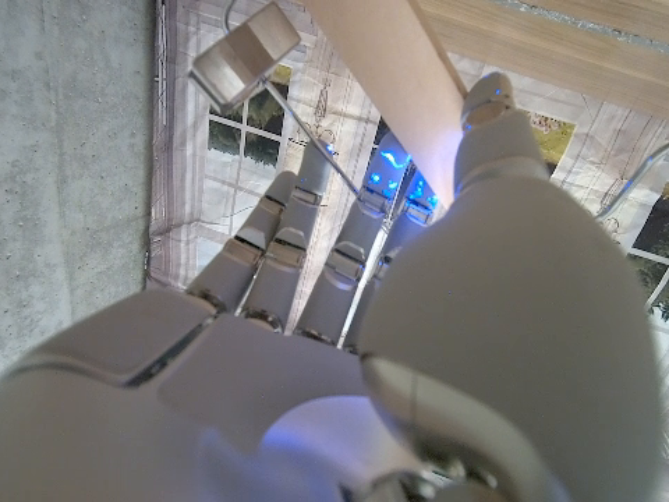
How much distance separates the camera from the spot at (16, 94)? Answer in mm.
About 484 mm from the camera.

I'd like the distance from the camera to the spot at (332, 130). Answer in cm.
Looks like 63.9 cm.

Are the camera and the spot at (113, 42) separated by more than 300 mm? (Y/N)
Y

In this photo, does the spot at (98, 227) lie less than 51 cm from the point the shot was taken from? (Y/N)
N

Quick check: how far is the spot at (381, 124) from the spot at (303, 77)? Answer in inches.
Somewhere around 6.9 in.

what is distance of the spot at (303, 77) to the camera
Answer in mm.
It's roughly 622 mm from the lens.

